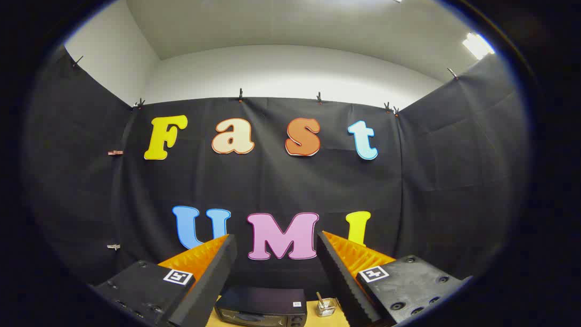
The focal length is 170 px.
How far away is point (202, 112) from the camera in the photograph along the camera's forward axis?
828mm

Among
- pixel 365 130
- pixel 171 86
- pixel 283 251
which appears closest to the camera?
pixel 283 251

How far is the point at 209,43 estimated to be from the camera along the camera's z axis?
1328mm

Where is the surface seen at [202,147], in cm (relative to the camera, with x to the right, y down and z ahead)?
(-44.2, -9.0, 78.3)

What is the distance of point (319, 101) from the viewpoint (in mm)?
931

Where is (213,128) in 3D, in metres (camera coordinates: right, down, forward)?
(-0.400, -0.211, 0.819)

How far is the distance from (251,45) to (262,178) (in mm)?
1795

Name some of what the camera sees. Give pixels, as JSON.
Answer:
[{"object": "black toaster oven", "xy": [261, 308]}, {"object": "small clear glass holder", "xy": [325, 305]}]

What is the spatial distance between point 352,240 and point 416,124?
0.89 meters

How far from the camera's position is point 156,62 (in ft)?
4.11

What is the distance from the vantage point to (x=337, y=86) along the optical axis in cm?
138.9

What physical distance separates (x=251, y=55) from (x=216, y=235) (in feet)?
6.00

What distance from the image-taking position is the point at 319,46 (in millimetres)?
1556

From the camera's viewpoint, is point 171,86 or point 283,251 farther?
point 171,86

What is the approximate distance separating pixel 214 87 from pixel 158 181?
41.31 inches

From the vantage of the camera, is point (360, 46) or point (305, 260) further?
point (360, 46)

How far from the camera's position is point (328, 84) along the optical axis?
1382 millimetres

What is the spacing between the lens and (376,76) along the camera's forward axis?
151.1cm
